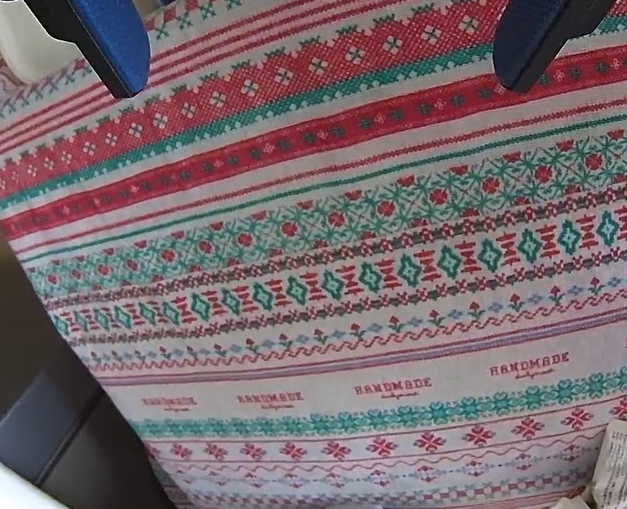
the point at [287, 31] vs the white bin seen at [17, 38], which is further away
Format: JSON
{"estimate": "white bin seen at [17, 38]"}
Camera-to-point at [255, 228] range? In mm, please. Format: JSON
{"estimate_mm": 214}
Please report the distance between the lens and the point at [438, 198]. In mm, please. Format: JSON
{"estimate_mm": 190}
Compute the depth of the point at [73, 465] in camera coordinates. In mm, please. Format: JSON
{"estimate_mm": 380}
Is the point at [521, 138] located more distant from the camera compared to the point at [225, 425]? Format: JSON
{"estimate": false}
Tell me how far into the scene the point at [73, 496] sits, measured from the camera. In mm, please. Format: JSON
{"estimate_mm": 369}
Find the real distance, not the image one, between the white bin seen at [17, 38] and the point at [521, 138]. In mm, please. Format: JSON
{"estimate_mm": 294}
